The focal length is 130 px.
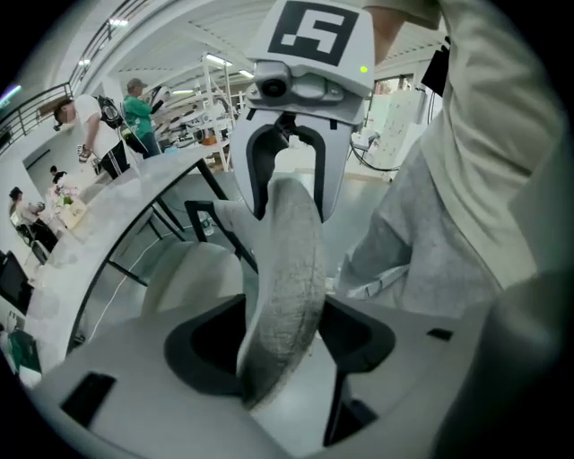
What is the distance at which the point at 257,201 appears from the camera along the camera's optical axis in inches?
5.62

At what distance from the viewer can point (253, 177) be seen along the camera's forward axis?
0.137 m

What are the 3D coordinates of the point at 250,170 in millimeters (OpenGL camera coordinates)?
(-38, 62, -135)

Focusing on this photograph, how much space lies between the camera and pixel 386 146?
208.4 centimetres

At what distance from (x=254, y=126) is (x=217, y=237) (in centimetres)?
113.6

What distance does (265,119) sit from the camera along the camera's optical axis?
0.124 meters

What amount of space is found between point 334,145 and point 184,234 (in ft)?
4.559

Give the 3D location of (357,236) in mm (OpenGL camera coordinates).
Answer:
(731, -75, -1293)

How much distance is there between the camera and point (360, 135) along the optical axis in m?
2.786

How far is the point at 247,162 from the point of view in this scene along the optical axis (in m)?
0.132

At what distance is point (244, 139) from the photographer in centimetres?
12.8

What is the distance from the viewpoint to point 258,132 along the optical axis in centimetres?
12.7
